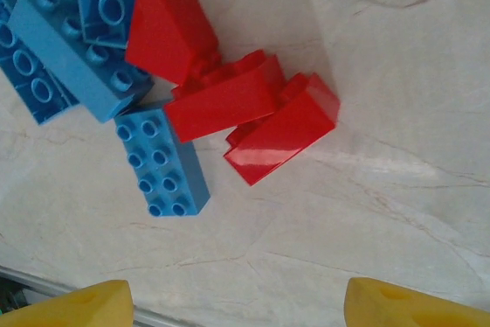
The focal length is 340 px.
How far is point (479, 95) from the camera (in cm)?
13.8
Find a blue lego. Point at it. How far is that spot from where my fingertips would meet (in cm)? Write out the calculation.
Where the fingertips would meet: at (237, 296), depth ≈ 9.3 cm
Blue lego: at (169, 172), depth ≈ 18.6 cm
Forward = object depth - fingertip depth = 18.6 - 9.3 = 9.3 cm
Right of the fingertips ≈ -3.5 cm
Down from the fingertips ≈ -3.2 cm
Straight-line distance = sqrt(forward^2 + right^2 + down^2) = sqrt(9.3^2 + (-3.5)^2 + (-3.2)^2) = 10.4 cm
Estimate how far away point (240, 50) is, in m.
0.162
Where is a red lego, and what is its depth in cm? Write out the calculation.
Position in the image: (265, 143)
Opposite edges: (237, 170), (328, 89)
Size in pixels = sqrt((328 - 237)^2 + (170 - 89)^2) = 122 px
Actual size ≈ 5.4 cm
Depth = focal length * actual size / size in pixels = 340 * 5.4 / 122 = 15.0 cm
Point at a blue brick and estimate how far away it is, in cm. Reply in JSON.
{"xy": [42, 93], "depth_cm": 18.8}
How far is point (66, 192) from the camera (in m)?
0.253
